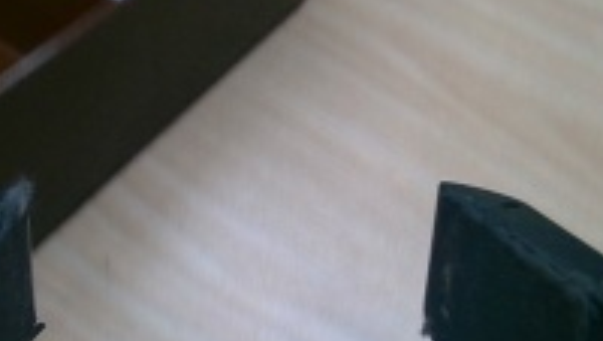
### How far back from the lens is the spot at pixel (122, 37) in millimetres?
160 millimetres

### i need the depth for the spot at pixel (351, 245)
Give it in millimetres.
198 millimetres

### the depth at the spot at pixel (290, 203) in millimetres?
203 millimetres

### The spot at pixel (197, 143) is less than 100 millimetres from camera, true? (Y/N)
N

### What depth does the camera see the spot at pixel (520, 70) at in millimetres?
255 millimetres

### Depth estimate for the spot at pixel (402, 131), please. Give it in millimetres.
229 millimetres

